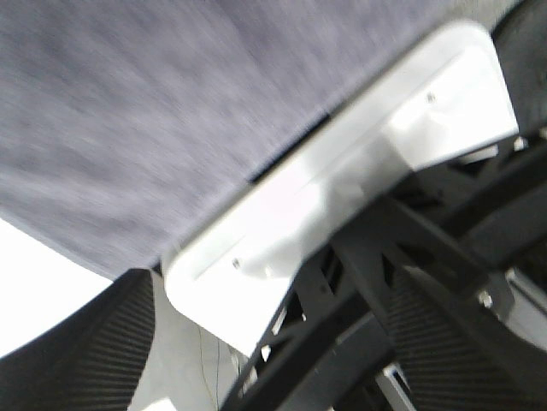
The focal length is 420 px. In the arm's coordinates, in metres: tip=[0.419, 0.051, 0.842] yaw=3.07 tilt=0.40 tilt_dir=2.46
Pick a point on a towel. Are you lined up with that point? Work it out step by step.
Towel: pixel (172, 103)
Spot straight below the gripper: (198, 136)
Offset right in the picture ~ -0.010 m
Offset up in the picture ~ 0.018 m
Picture right, in the arm's axes = (cos(yaw), sin(yaw)) = (cos(3.07), sin(3.07)) = (-0.997, 0.072)
Picture up, in the arm's axes = (-sin(yaw), cos(yaw)) = (-0.072, -0.997)
Move = offset right * picture right + offset up * picture up = -0.010 * (-0.997, 0.072) + 0.018 * (-0.072, -0.997) = (0.009, -0.019) m
New position = tip + move = (0.419, 0.051) + (0.009, -0.019) = (0.428, 0.032) m
Distance to move = sqrt(0.009**2 + (-0.019)**2) = 0.021 m
Lined up (within 0.02 m)? 0.021 >= 0.02, so no
